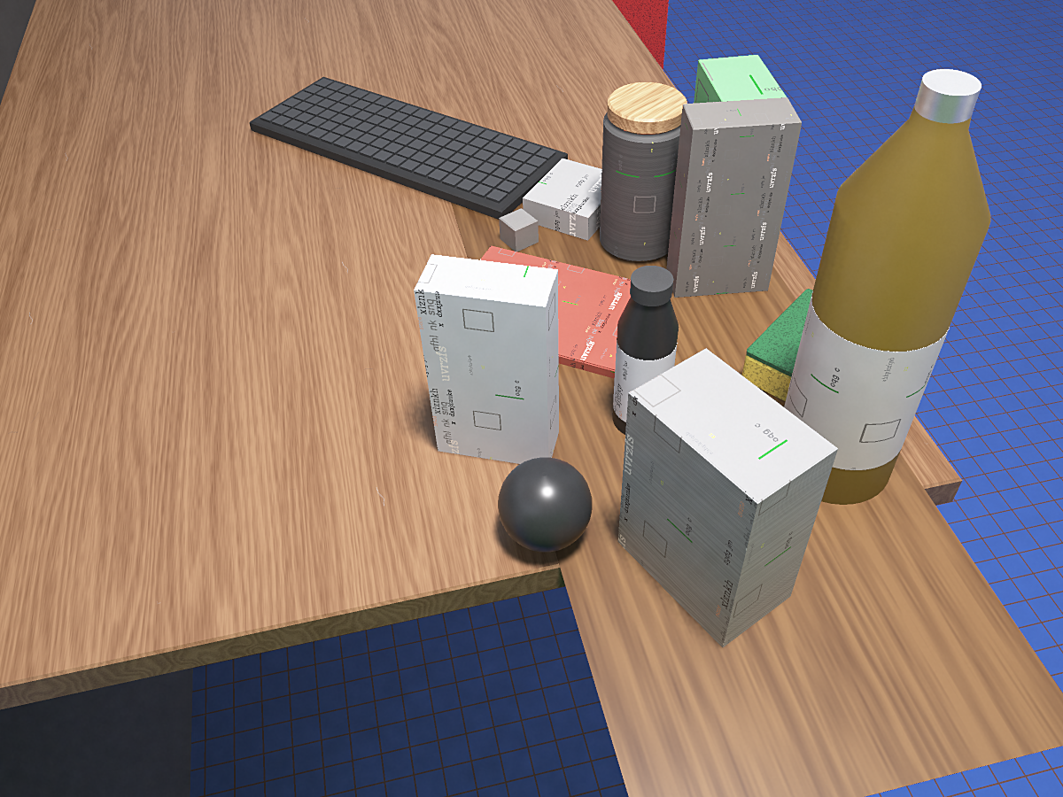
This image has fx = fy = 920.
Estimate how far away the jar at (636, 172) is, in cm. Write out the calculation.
True size ≈ 16.3 cm
Endpoints: (626, 261), (648, 82)
Size in pixels = √((648 - 626)² + (261 - 82)²) = 180 px
Depth = focal length × true size / size in pixels = 920 × 16.3 / 180 = 83.3 cm
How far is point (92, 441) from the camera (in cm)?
75.1
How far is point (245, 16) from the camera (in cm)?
132.0
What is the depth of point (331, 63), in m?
1.210
